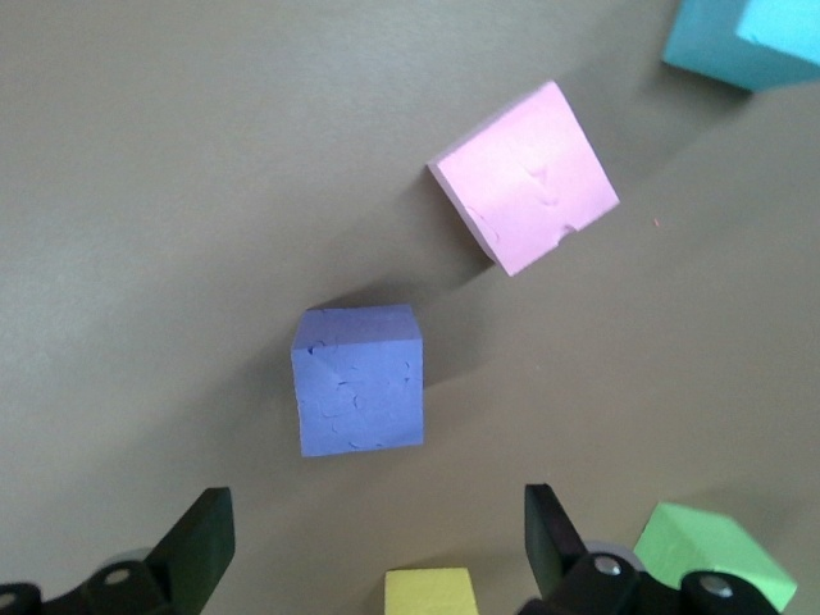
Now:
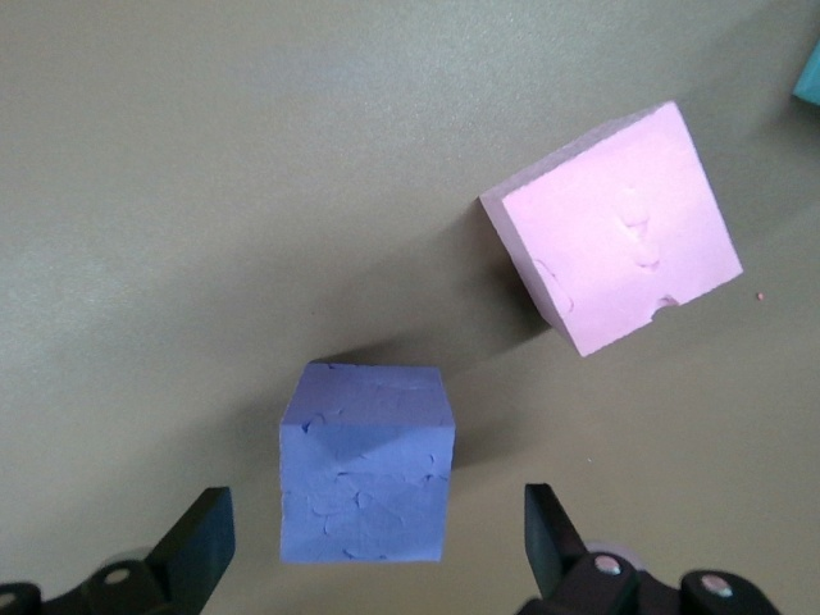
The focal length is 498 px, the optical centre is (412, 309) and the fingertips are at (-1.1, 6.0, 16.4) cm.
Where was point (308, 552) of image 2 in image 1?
[322, 447]
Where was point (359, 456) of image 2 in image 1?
[353, 369]
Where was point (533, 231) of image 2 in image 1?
[463, 185]
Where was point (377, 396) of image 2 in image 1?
[362, 326]
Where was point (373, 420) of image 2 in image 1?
[361, 341]
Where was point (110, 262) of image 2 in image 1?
[138, 244]
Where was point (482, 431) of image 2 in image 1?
[450, 352]
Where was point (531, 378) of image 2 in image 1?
[484, 305]
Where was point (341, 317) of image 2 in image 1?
[327, 271]
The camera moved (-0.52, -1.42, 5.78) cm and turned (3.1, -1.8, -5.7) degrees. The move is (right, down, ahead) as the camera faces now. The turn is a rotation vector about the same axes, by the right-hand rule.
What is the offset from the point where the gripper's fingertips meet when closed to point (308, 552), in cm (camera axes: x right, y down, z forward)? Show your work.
Match in image 1: (322, 447)
Lens distortion: small
Without the rotation = (322, 447) rotated by (-3.1, 1.8, 5.7) degrees = (322, 467)
Parallax in y = 467 - 552 = -85 px
Pixels from centre = 467 - 309 = 158 px
Depth = (focal length · move down - pixels from centre · move ahead) / parallax = (498 · (-1.42) - 158 · 5.78) / (-85) = (-707.16 - 913.24) / (-85) = -1620.4 / (-85) = 19.1 cm
Right of the camera = (x - centre x) · depth / focal length = (308 - 412) · 19.1 / 498 = -4.0 cm
Down from the camera = (y - centre y) · depth / focal length = (552 - 309) · 19.1 / 498 = 9.3 cm
From the fingertips = (right, down, depth) - fingertips = (-4.0, 9.3, 19.1) - (-1.1, 6.0, 16.4) = (-2.9, 3.3, 2.7) cm
Would closing now pinch that exact spot? no
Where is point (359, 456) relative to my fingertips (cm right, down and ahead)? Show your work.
Match in image 1: (353, 369)
Lens distortion: small
Without the rotation = (353, 369) rotated by (-3.1, 1.8, 5.7) degrees = (361, 391)
Parallax in y = 391 - 456 = -65 px
Pixels from centre = 391 - 309 = 82 px
Depth = (focal length · move down - pixels from centre · move ahead) / parallax = (498 · (-1.42) - 82 · 5.78) / (-65) = (-707.16 - 473.96) / (-65) = -1181.12 / (-65) = 18.2 cm
Right of the camera = (x - centre x) · depth / focal length = (359 - 412) · 18.2 / 498 = -1.9 cm
Down from the camera = (y - centre y) · depth / focal length = (456 - 309) · 18.2 / 498 = 5.4 cm
From the fingertips = (right, down, depth) - fingertips = (-1.9, 5.4, 18.2) - (-1.1, 6.0, 16.4) = (-0.8, -0.6, 1.8) cm
Would closing now pinch that exact spot? no
